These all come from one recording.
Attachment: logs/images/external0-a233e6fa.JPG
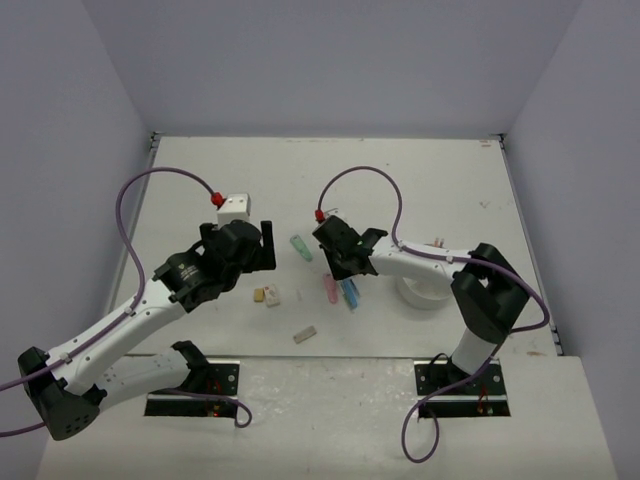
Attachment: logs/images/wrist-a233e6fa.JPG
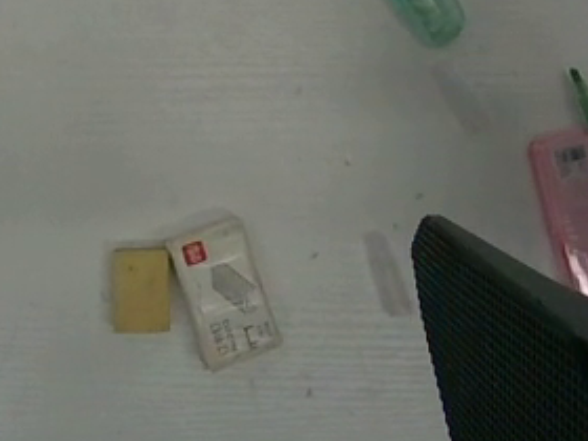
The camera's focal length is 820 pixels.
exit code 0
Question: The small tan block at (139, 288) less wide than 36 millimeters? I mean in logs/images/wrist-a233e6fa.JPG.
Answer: yep

